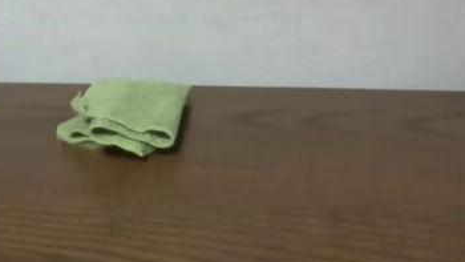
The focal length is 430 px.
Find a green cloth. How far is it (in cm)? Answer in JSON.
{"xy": [129, 111], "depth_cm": 48.1}
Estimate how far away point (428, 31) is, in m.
0.574
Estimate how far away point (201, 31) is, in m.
0.623
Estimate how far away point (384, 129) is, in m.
0.499
